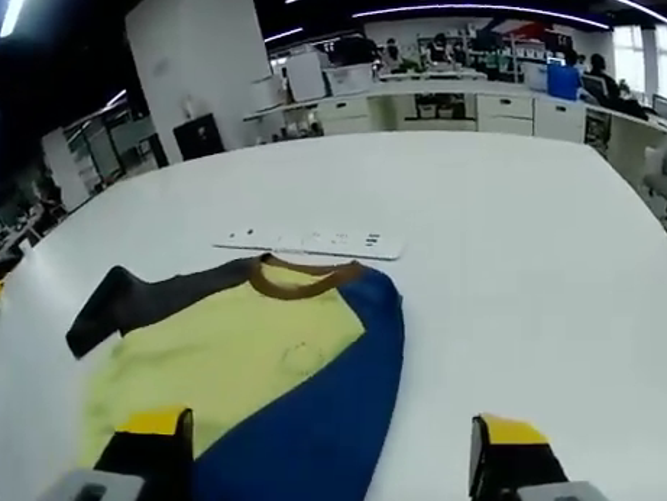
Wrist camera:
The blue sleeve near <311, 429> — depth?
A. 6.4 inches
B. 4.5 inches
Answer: A
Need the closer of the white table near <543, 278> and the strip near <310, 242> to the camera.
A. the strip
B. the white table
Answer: B
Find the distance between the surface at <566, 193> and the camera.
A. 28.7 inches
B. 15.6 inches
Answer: B
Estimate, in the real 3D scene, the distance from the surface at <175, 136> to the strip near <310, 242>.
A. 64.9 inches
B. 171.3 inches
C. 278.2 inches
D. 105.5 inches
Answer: D
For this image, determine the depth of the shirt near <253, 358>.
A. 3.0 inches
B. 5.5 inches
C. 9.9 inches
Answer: C
